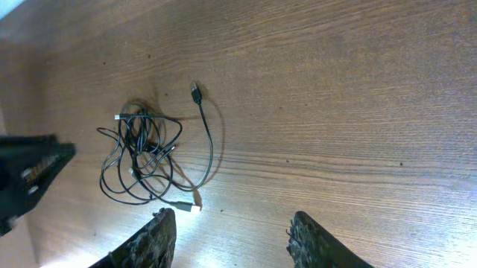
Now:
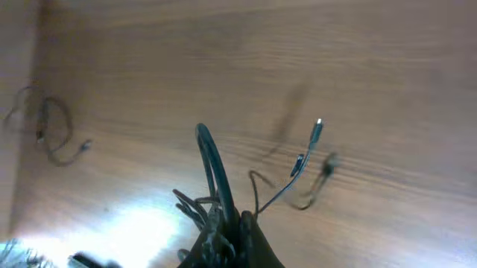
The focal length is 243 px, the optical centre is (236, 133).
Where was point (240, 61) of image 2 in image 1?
[155, 70]
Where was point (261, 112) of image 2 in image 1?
[185, 120]
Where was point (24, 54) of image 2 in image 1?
out of view
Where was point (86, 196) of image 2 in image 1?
[78, 225]
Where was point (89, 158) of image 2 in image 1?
[69, 190]
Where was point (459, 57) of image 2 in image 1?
[358, 16]
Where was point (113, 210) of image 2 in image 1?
[100, 234]
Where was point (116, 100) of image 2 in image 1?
[71, 131]
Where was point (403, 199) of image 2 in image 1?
[333, 190]
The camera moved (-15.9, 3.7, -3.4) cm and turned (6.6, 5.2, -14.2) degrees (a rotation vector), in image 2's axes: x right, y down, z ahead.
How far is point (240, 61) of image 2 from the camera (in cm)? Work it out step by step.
Match in image 1: (155, 70)
Lens distortion: small
With the camera's turn undone = (155, 70) rotated by (-6.6, -5.2, 14.2) degrees = (147, 77)
Disparity in x = 147 − 240 = -93 px
Pixels from centre = 147 − 236 = -89 px
Depth = (focal length × move right − pixels from centre × move ahead) / disparity = (243 × (-15.9) − (-89) × (-3.4)) / (-93) = (-3863.7 − 302.6) / (-93) = -4166.3 / (-93) = 44.8 cm
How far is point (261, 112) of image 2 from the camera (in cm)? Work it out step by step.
Match in image 1: (185, 120)
Lens distortion: small
With the camera's turn undone = (185, 120) rotated by (-6.6, -5.2, 14.2) degrees = (163, 133)
Disparity in x = 163 − 261 = -98 px
Pixels from centre = 163 − 236 = -73 px
Depth = (focal length × move right − pixels from centre × move ahead) / disparity = (243 × (-15.9) − (-73) × (-3.4)) / (-98) = (-3863.7 − 248.2) / (-98) = -4111.9 / (-98) = 42.0 cm
